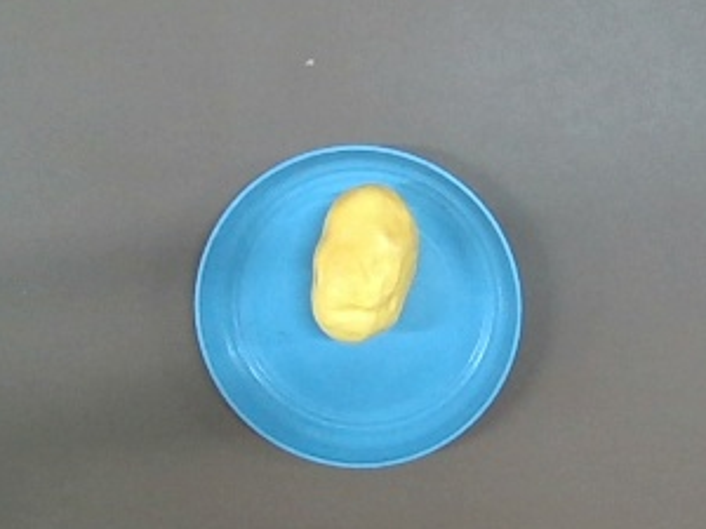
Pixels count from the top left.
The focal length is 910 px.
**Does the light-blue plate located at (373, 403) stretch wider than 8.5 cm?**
yes

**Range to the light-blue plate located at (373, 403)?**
roughly 57.2 cm

